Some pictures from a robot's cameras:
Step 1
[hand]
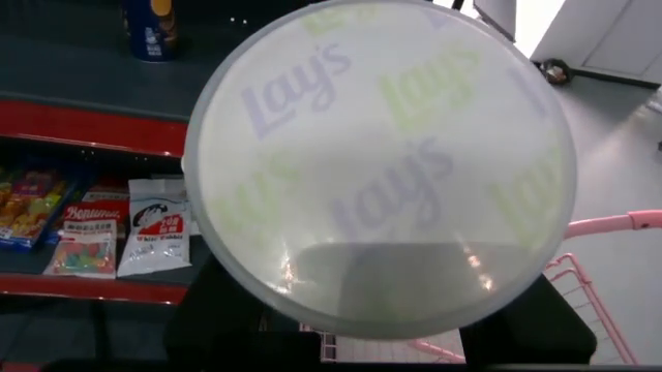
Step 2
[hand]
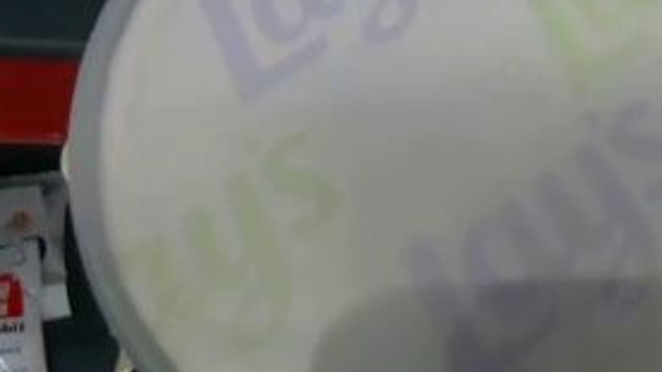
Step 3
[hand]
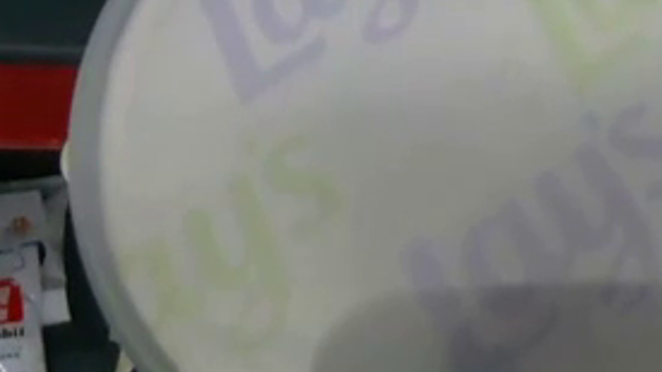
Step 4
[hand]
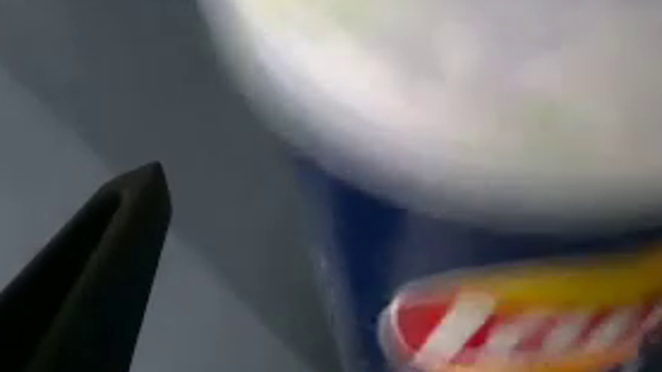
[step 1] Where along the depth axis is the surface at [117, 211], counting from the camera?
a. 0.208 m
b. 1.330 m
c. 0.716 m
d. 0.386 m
c
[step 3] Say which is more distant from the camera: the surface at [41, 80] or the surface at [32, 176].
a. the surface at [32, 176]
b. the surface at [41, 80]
a
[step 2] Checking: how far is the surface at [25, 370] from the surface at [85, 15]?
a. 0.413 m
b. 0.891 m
a
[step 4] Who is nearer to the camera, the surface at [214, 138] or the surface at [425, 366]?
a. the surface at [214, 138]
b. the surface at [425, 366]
b
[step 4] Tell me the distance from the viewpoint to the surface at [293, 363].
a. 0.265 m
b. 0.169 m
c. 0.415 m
a
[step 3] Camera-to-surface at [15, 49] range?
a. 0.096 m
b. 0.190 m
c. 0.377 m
c
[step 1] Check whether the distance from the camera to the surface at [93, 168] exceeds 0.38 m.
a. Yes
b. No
a
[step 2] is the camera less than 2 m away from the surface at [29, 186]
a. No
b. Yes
b
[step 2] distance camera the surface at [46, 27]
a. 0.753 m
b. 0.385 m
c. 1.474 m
b
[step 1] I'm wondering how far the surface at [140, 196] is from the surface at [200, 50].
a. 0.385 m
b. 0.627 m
a
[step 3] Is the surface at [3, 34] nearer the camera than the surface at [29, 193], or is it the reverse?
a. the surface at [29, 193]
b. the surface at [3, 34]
b
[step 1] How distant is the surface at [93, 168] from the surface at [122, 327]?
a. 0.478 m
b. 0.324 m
a
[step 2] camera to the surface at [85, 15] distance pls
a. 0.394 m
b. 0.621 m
a
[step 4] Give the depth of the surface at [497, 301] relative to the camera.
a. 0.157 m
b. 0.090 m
b
